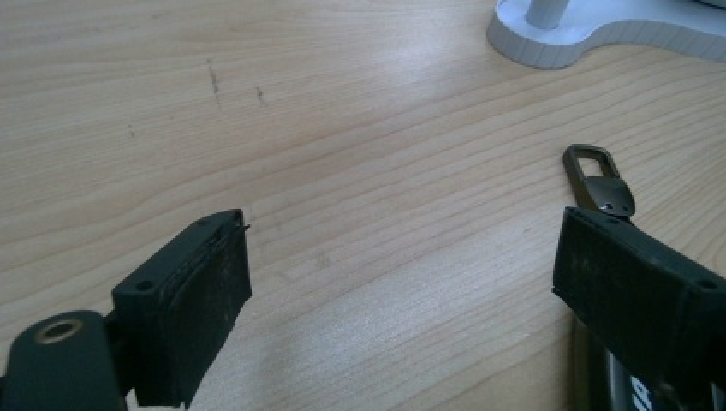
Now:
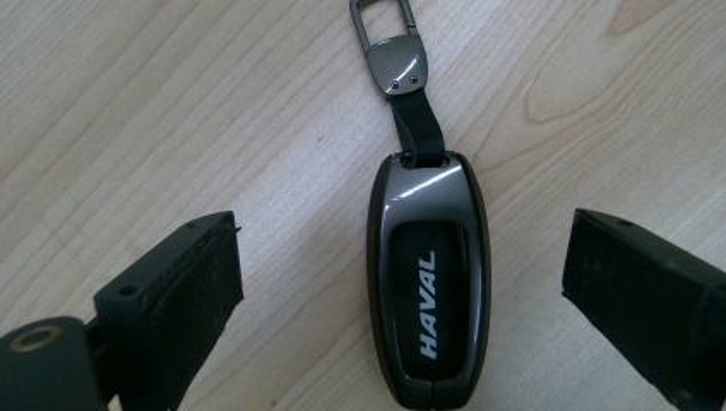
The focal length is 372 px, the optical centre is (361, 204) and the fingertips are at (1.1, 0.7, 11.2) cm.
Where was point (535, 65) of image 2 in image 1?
[718, 238]
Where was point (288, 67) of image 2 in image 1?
[508, 173]
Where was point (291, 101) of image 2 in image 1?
[506, 196]
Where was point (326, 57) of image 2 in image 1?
[539, 176]
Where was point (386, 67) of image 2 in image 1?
[600, 192]
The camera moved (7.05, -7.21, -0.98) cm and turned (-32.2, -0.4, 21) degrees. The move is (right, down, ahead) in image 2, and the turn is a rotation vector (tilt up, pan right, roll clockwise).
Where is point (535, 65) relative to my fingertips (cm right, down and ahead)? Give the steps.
In image 1: (718, 238)
Lens distortion: small
Corrected for the turn = (718, 238) rotated by (32.2, 0.4, -21) degrees = (753, -159)
Parallax in y = -159 − 65 = -224 px
Pixels from centre = -159 − 204 = -363 px
Depth = (focal length × move down − pixels from centre × move ahead) / parallax = (372 × (-7.21) − (-363) × (-0.98)) / (-224) = (-2682.12 − 355.74) / (-224) = -3037.86 / (-224) = 13.6 cm
Right of the camera = (x − centre x) × depth / focal length = (535 − 361) × 13.6 / 372 = 6.4 cm
Down from the camera = (y − centre y) × depth / focal length = (65 − 204) × 13.6 / 372 = -5.1 cm
Offset = (right, down, depth) − fingertips = (6.4, -5.1, 13.6) − (1.1, 0.7, 11.2) = (5.3, -5.8, 2.4) cm
Between the fingers? no
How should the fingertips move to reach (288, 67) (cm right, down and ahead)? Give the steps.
In image 1: (508, 173)
Lens distortion: small
Corrected for the turn = (508, 173) rotated by (32.2, 0.4, -21) degrees = (482, -147)
Parallax in y = -147 − 67 = -214 px
Pixels from centre = -147 − 204 = -351 px
Depth = (focal length × move down − pixels from centre × move ahead) / parallax = (372 × (-7.21) − (-351) × (-0.98)) / (-214) = (-2682.12 − 343.98) / (-214) = -3026.1 / (-214) = 14.1 cm
Right of the camera = (x − centre x) × depth / focal length = (288 − 361) × 14.1 / 372 = -2.8 cm
Down from the camera = (y − centre y) × depth / focal length = (67 − 204) × 14.1 / 372 = -5.2 cm
Offset = (right, down, depth) − fingertips = (-2.8, -5.2, 14.1) − (1.1, 0.7, 11.2) = (-3.9, -5.9, 2.9) cm
Between the fingers? no
